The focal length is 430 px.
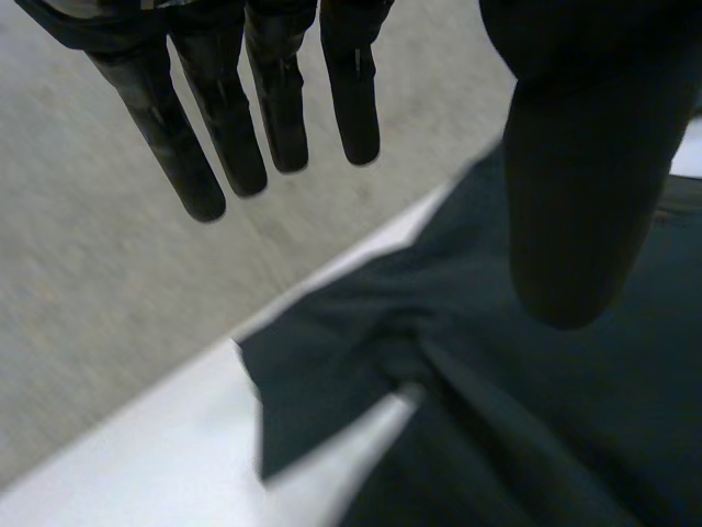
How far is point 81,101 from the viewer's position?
563mm

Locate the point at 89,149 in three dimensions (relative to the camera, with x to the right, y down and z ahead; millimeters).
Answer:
(-351, -157, 572)

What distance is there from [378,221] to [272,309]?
0.25m

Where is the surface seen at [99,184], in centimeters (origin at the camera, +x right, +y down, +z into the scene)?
(-34.3, -11.2, 58.0)

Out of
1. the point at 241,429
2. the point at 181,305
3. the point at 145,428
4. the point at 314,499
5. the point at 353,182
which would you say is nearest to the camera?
the point at 314,499

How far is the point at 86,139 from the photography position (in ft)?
1.87

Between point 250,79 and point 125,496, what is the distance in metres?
0.58

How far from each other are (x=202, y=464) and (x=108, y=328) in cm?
27.1

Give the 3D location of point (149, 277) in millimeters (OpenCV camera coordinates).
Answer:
(-291, 14, 618)

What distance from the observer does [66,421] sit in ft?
1.91

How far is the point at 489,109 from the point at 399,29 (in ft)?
0.83

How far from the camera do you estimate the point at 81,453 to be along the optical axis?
554 millimetres

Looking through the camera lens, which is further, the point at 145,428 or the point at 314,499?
the point at 145,428

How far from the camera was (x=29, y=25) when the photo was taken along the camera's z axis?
53.1 centimetres

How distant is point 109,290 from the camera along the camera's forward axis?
1.953 feet

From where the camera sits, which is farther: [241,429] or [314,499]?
[241,429]

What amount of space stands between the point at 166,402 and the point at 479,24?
891mm

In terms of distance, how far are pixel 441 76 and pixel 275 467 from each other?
746 mm

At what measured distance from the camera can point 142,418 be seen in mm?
564

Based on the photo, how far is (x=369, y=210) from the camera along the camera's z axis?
0.78 metres

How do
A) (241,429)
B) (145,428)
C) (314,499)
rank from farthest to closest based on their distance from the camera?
(145,428), (241,429), (314,499)

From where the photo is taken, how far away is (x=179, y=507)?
404mm

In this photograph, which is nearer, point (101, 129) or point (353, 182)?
point (101, 129)
